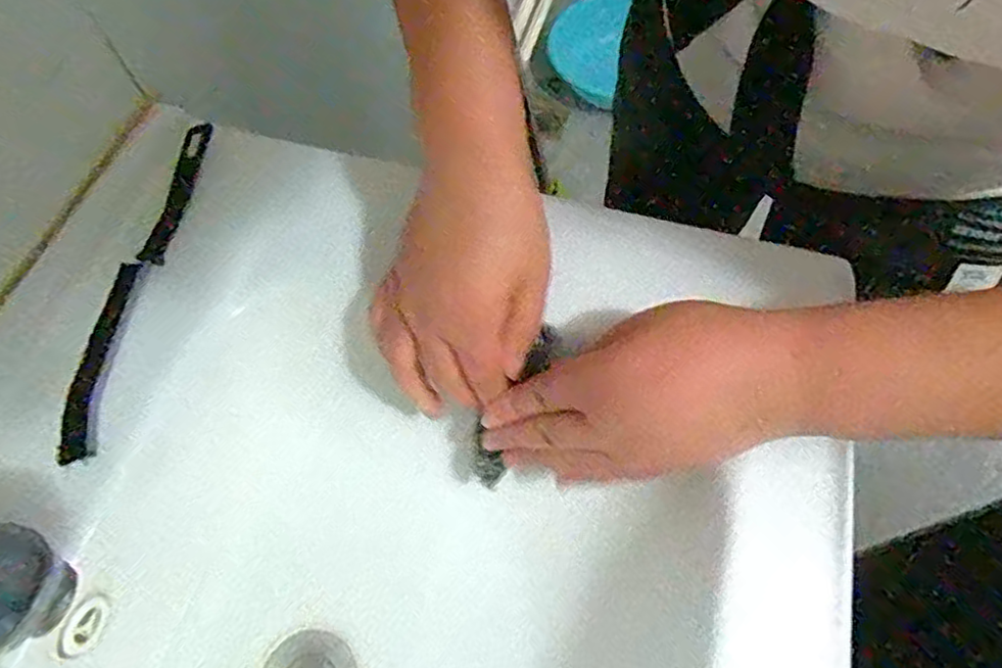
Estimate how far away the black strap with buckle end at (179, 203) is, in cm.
43.2
